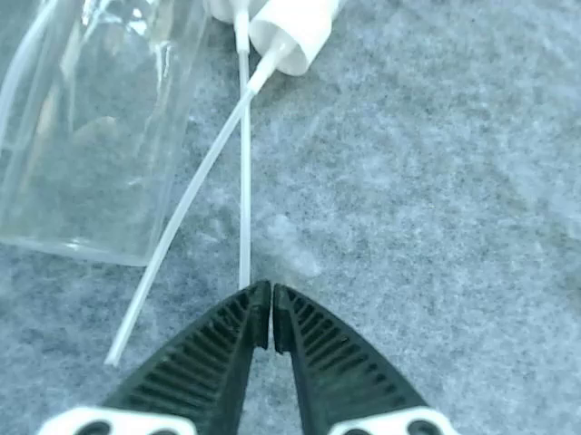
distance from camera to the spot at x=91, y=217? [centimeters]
Approximately 13.7 centimeters.
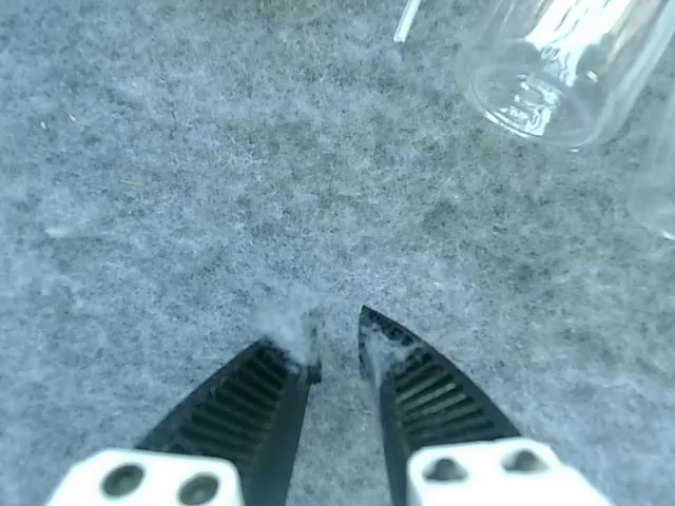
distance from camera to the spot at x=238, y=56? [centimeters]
Approximately 13.5 centimeters.
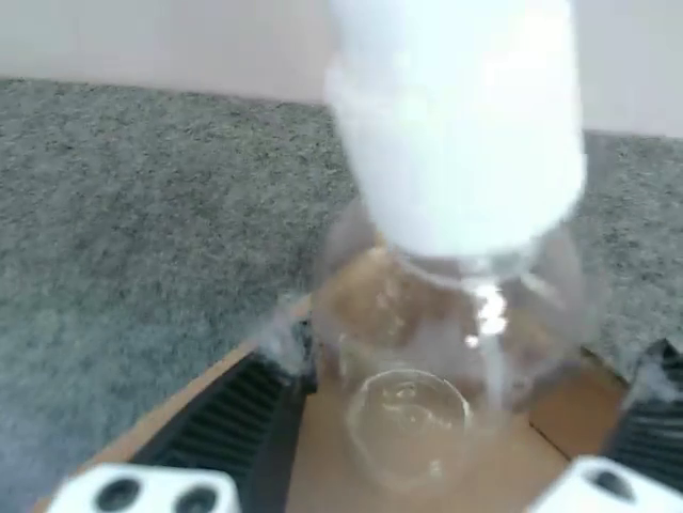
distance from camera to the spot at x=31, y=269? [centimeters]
Approximately 17.1 centimeters.
